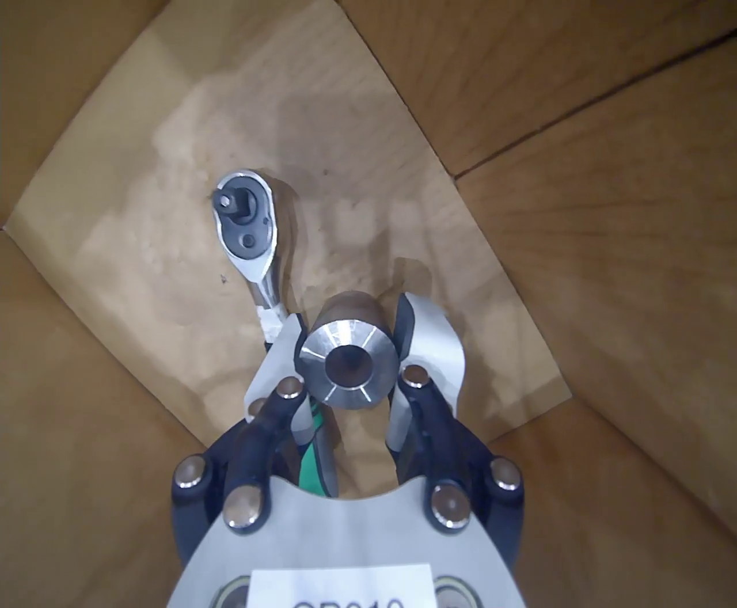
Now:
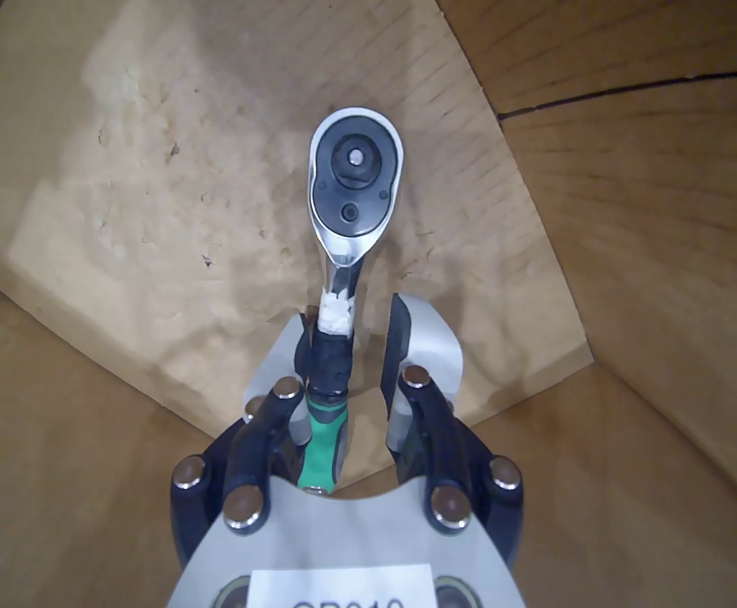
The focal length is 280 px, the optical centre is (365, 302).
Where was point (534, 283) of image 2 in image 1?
[498, 314]
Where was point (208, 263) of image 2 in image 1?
[224, 281]
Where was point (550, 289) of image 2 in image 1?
[514, 320]
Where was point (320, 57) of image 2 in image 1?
[319, 136]
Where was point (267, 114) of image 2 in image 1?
[279, 173]
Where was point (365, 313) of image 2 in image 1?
hidden
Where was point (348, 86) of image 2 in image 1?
[338, 155]
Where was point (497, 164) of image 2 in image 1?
[454, 212]
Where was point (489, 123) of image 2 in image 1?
[446, 183]
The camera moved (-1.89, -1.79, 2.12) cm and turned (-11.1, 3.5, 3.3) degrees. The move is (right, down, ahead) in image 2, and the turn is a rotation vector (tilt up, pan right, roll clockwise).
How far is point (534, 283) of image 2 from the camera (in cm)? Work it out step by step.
Match in image 1: (498, 314)
Lens distortion: small
Corrected for the turn = (498, 314) rotated by (11.1, -3.5, -3.3) degrees = (478, 253)
Shift in x = 478 − 534 = -56 px
Pixels from centre = 478 − 365 = 113 px
Depth = (focal length × move right − pixels from centre × move ahead) ÷ shift = (280 × (-1.89) − 113 × 2.12) ÷ (-56) = (-529.2 − 239.56) ÷ (-56) = -768.76 ÷ (-56) = 13.7 cm
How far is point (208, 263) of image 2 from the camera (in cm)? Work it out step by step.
Match in image 1: (224, 281)
Lens distortion: small
Corrected for the turn = (224, 281) rotated by (11.1, -3.5, -3.3) degrees = (194, 233)
Shift in y = 233 − 263 = -30 px
Pixels from centre = 233 − 302 = -69 px
Depth = (focal length × move down − pixels from centre × move ahead) ÷ shift = (280 × (-1.79) − (-69) × 2.12) ÷ (-30) = (-501.2 − (-146.28)) ÷ (-30) = -354.92 ÷ (-30) = 11.8 cm
